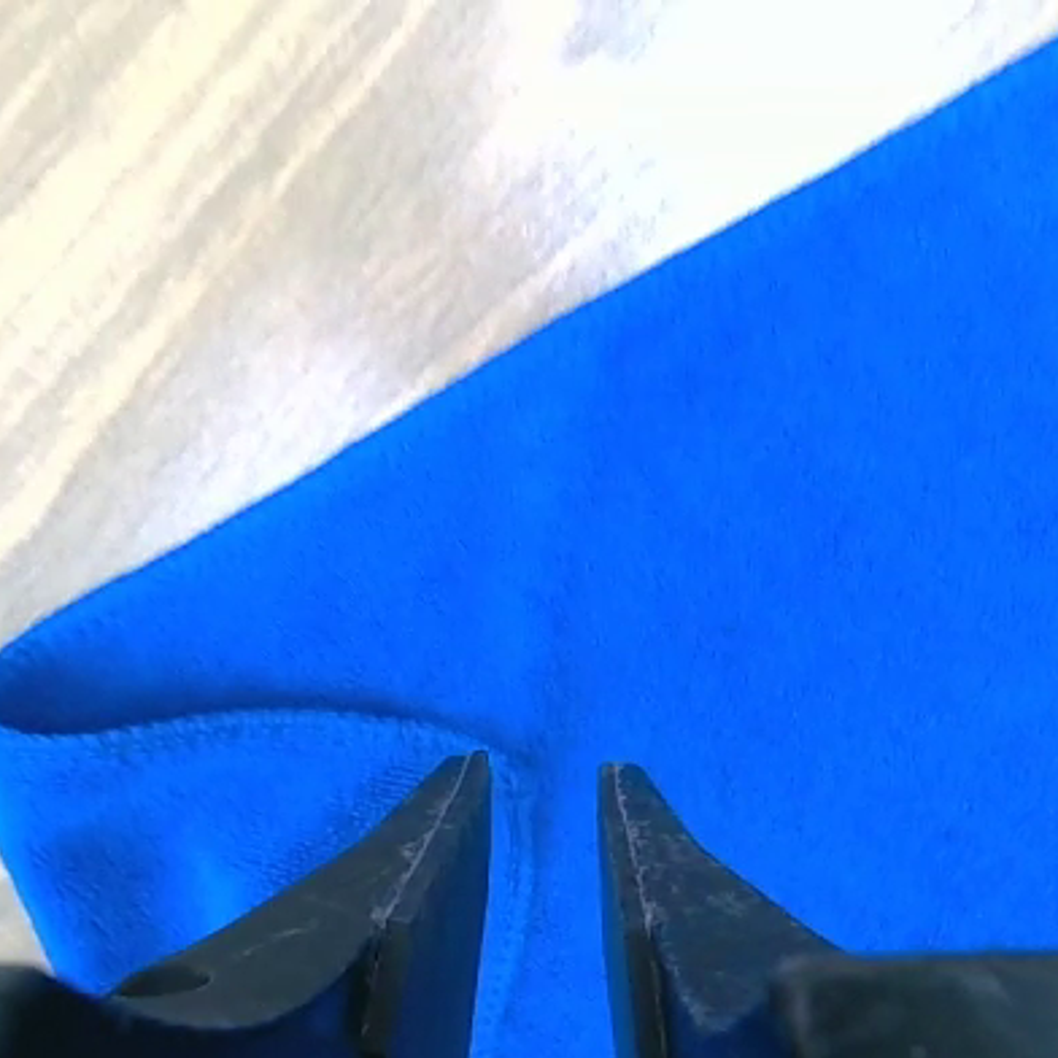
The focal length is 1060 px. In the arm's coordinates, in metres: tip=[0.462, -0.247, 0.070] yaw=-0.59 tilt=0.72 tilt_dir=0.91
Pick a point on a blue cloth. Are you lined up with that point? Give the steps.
Blue cloth: at (972, 519)
Spot straight below the gripper: (536, 710)
Gap right in the picture ≈ 0.081 m
Gap up in the picture ≈ 0.034 m
Picture right, in the arm's axes = (cos(yaw), sin(yaw)) = (cos(-0.59), sin(-0.59)) = (0.831, -0.556)
Picture up, in the arm's axes = (-sin(yaw), cos(yaw)) = (0.556, 0.831)
Move = gap right × picture right + gap up × picture up = 0.081 × (0.831, -0.556) + 0.034 × (0.556, 0.831) = (0.086, -0.017) m
Goal = tip + move = (0.462, -0.247) + (0.086, -0.017) = (0.548, -0.264) m
Distance to move = √(0.086² + (-0.017)²) = 0.088 m
Lined up (within 0.02 m)? 0.088 ≥ 0.02, so no
